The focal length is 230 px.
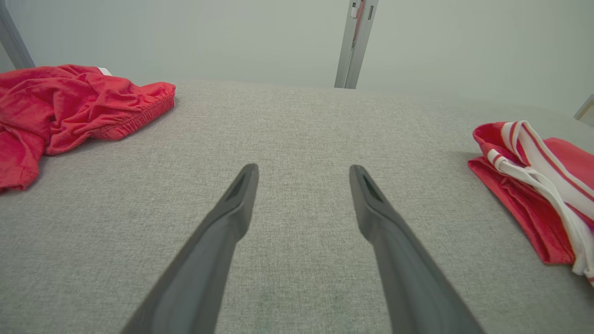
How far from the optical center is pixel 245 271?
0.166m

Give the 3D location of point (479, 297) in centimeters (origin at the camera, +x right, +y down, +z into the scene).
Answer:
(14.3, 10.8, 16.8)

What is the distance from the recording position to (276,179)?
231 millimetres

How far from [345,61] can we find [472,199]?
0.610m

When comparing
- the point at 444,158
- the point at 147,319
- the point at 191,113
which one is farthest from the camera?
the point at 191,113

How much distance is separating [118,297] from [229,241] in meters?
0.138

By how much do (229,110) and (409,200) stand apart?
0.864ft

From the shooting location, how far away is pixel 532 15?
0.651 m

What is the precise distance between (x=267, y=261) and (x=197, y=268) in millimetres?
119

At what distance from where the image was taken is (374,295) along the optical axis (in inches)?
6.42

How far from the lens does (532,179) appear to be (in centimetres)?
20.4

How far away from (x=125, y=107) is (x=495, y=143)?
1.390ft

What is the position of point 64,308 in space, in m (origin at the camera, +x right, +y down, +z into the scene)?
(-0.153, 0.099, 0.138)

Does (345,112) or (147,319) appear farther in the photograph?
(345,112)

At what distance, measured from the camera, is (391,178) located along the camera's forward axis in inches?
9.66

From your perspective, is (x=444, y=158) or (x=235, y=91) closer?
(x=444, y=158)

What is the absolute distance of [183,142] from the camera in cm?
26.6

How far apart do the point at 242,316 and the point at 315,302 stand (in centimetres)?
5.0

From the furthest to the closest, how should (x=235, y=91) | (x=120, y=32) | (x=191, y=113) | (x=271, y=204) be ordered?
(x=120, y=32)
(x=235, y=91)
(x=191, y=113)
(x=271, y=204)

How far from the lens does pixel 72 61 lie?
0.679 m

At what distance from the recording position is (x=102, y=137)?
0.254 meters

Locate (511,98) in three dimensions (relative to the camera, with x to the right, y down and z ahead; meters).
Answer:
(0.812, -0.230, 0.818)
